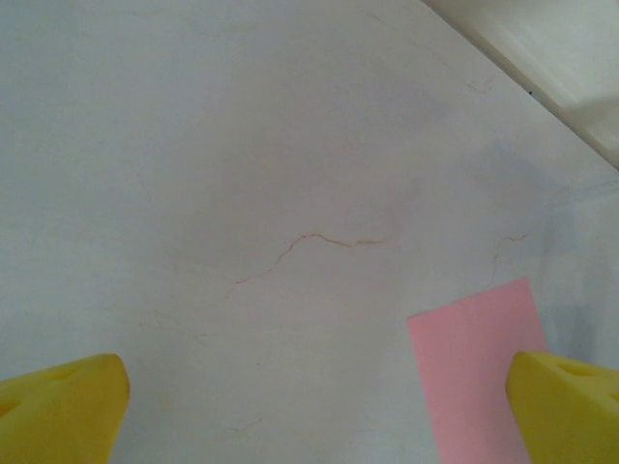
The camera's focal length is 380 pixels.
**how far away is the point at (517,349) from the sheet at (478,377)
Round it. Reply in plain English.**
roughly 7 cm

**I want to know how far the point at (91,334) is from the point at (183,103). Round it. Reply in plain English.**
13 cm

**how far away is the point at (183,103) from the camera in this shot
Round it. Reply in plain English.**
21 cm.

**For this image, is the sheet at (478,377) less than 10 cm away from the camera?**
no

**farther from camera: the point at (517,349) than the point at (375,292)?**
yes

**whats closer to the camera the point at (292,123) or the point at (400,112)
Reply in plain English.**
The nearer one is the point at (292,123).

